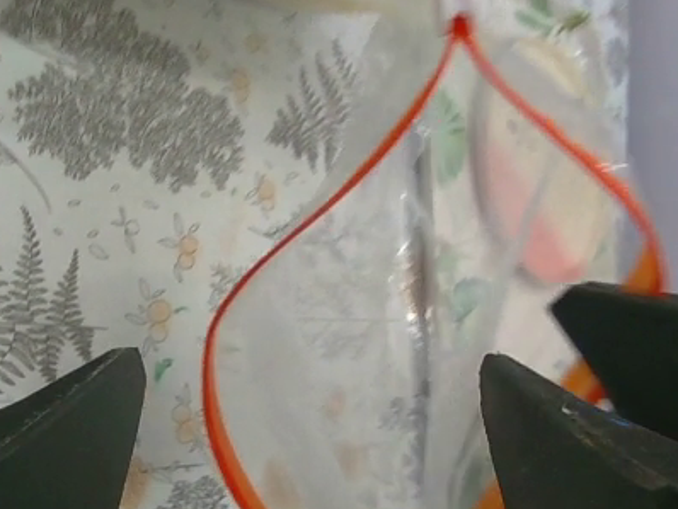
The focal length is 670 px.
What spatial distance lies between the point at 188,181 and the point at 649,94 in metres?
0.662

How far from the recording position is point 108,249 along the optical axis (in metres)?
0.298

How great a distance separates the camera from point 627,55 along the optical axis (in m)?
0.783

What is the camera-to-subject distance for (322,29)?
0.409 meters

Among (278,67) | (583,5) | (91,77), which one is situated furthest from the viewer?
(583,5)

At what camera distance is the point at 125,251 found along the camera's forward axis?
0.304 meters

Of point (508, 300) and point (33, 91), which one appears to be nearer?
point (33, 91)

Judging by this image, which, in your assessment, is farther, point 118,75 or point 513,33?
point 513,33

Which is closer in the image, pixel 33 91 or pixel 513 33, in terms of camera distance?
pixel 33 91

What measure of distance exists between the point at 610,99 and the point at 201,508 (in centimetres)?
62.6

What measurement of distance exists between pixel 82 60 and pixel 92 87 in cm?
1.2

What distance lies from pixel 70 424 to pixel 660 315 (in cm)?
15.3

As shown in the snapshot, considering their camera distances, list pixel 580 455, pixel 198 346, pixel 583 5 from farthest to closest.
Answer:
pixel 583 5 > pixel 198 346 > pixel 580 455

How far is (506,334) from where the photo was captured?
1.739ft

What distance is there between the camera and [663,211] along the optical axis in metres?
0.771

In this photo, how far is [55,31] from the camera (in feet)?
0.937

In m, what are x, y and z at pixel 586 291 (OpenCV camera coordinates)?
(0.074, 0.011, 0.202)

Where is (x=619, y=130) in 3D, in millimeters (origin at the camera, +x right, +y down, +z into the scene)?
(307, -135, 747)

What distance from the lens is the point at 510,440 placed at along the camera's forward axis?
0.129 metres

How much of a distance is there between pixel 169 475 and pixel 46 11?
21.6 centimetres

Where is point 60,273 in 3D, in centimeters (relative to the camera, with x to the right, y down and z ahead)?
(-11.9, 0.8, 28.1)

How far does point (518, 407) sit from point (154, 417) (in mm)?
227

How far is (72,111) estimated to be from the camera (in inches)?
11.39
